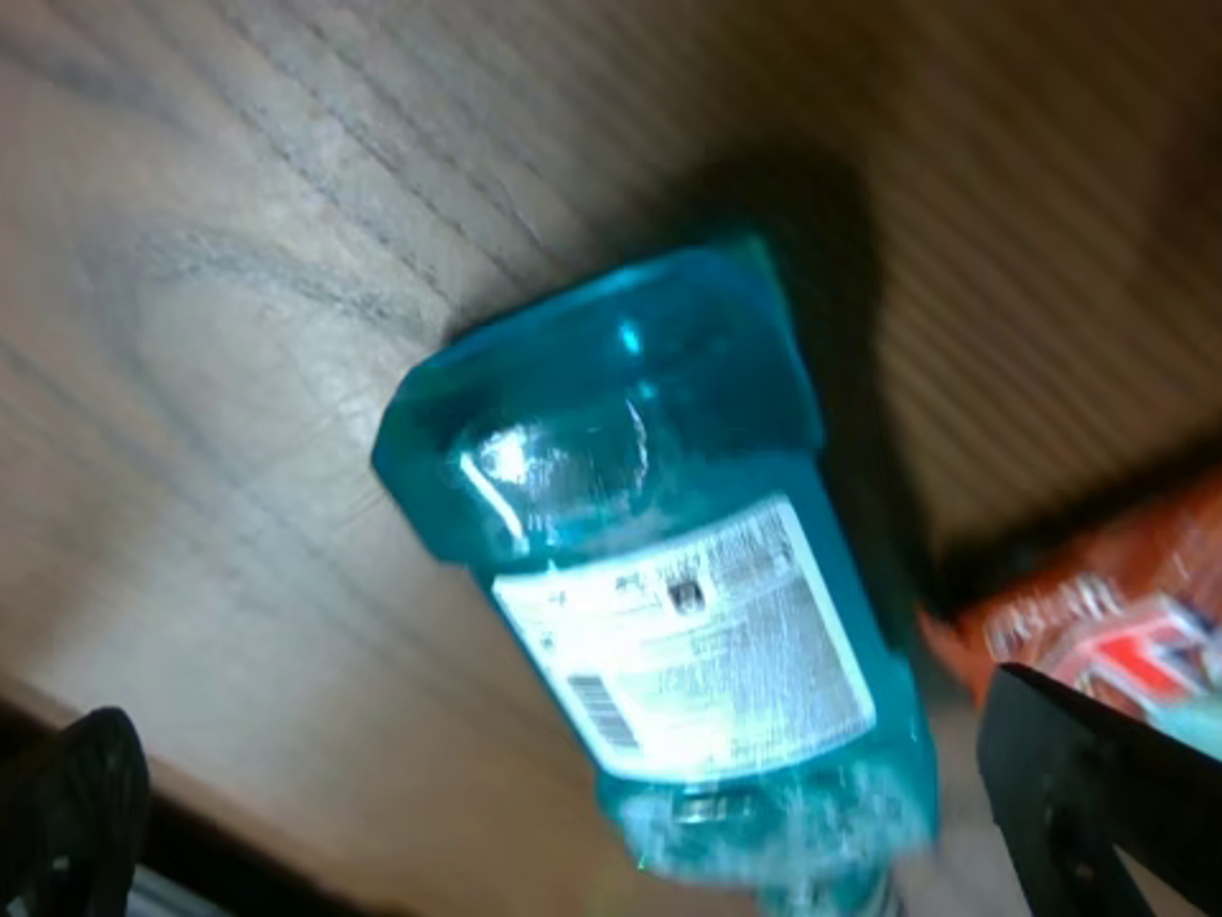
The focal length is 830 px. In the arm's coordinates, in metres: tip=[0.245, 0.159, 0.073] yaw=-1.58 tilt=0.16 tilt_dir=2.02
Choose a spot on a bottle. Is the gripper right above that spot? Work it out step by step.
Bottle: at (602, 436)
Where the gripper would land: (576, 538)
Gap right in the picture ≈ 0.003 m
Gap up in the picture ≈ 0.019 m
Picture right, in the arm's axes = (cos(yaw), sin(yaw)) = (cos(-1.58), sin(-1.58)) = (-0.009, -1.000)
Picture up, in the arm's axes = (-sin(yaw), cos(yaw)) = (1.000, -0.009)
Move = gap right · picture right + gap up · picture up = 0.003 · (-0.009, -1.000) + 0.019 · (1.000, -0.009) = (0.019, -0.003) m
New position = tip + move = (0.245, 0.159) + (0.019, -0.003) = (0.264, 0.156) m
Distance to move = √(0.019² + (-0.003)²) = 0.019 m
Lined up (within 0.02 m)? 0.019 < 0.02, so yes
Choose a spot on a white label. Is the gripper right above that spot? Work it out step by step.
White label: at (686, 640)
Where the gripper would land: (576, 538)
Gap right in the picture ≈ 0.019 m
Gap up in the picture ≈ -0.020 m
Picture right, in the arm's axes = (cos(yaw), sin(yaw)) = (cos(-1.58), sin(-1.58)) = (-0.009, -1.000)
Picture up, in the arm's axes = (-sin(yaw), cos(yaw)) = (1.000, -0.009)
Move = gap right · picture right + gap up · picture up = 0.019 · (-0.009, -1.000) + (-0.020) · (1.000, -0.009) = (-0.020, -0.019) m
New position = tip + move = (0.245, 0.159) + (-0.020, -0.019) = (0.225, 0.140) m
Distance to move = √((-0.020)² + (-0.019)²) = 0.028 m
Lined up (within 0.02 m)? 0.028 ≥ 0.02, so no
